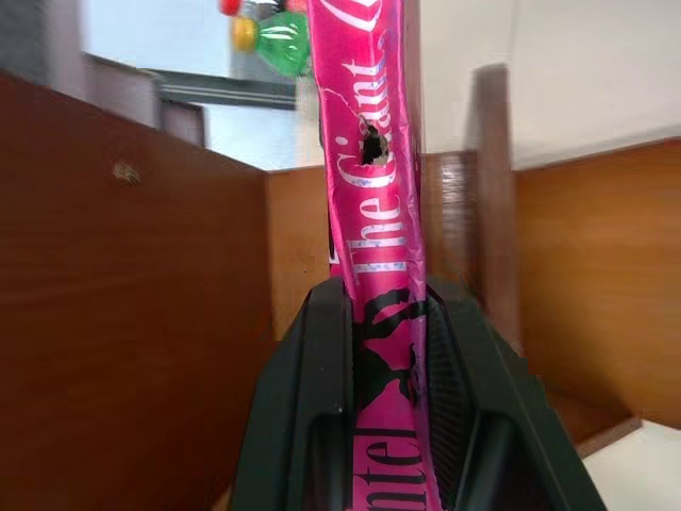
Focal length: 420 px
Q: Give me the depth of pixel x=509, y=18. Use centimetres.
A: 31.5 centimetres
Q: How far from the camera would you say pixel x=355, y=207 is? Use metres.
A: 0.084 metres
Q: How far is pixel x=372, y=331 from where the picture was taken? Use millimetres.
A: 82 millimetres
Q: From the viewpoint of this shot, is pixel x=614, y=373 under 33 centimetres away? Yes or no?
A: yes
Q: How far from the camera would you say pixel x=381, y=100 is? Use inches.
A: 3.3 inches
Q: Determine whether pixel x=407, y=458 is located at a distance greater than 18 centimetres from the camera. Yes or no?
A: no
